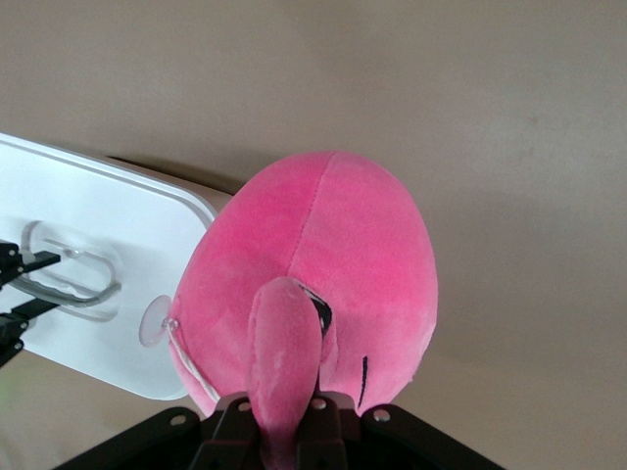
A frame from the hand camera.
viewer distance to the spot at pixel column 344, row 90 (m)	0.436
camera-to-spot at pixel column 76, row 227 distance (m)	0.399
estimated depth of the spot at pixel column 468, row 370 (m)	0.480
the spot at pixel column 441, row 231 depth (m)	0.448
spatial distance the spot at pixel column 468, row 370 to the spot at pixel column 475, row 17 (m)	0.410
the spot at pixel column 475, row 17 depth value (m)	0.389
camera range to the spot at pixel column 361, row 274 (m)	0.180
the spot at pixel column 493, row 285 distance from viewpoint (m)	0.449
